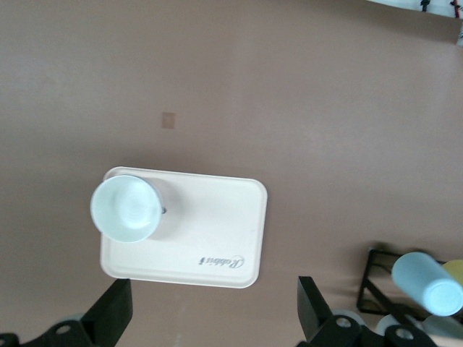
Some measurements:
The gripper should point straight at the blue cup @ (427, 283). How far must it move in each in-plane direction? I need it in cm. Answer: right by 29.2 cm, down by 11.5 cm
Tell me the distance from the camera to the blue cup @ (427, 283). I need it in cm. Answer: roughly 40.5 cm
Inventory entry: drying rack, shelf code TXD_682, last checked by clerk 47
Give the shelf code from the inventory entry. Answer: The shelf code is TXD_682.
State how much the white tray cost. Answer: I can't tell the tray's price from a photo.
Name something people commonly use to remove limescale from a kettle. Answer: White vinegar
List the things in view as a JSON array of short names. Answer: ["white tray", "pale cup on the tray", "black rack", "light blue cup", "yellow item in the rack", "black gripper fingers", "brownish surface"]
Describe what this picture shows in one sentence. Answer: A robot gripper's view looks down on a plain brownish surface with a pale cup on a white tray and a black rack holding more cups at the lower right.
